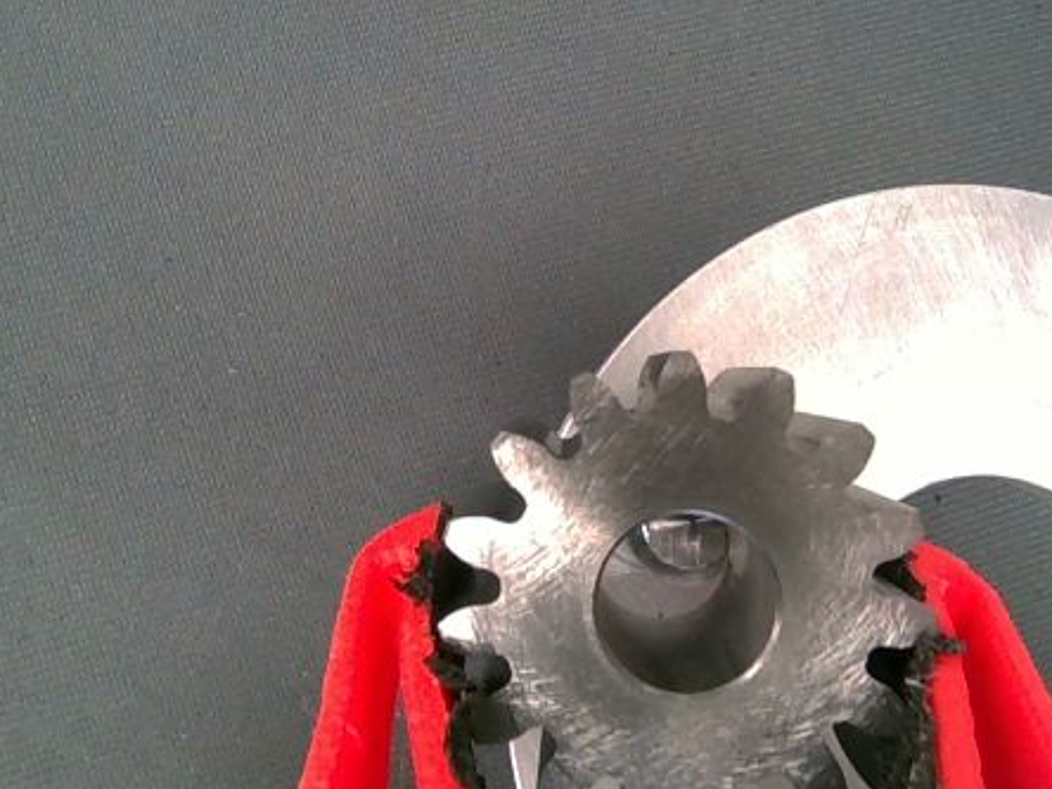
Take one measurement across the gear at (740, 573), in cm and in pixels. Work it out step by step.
Actual size ≈ 3.7 cm
Edge pixels: (500, 708), (878, 496)
Size in pixels = sqrt((878 - 500)^2 + (708 - 496)^2) = 433 px
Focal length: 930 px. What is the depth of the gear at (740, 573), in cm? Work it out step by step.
Distance = focal length * actual size / size in pixels = 930 * 3.7 / 433 = 7.9 cm
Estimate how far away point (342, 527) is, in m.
0.125
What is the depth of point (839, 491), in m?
0.078
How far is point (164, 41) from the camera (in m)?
0.130
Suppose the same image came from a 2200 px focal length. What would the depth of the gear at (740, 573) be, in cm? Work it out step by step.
Distance = focal length * actual size / size in pixels = 2200 * 3.7 / 433 = 18.8 cm
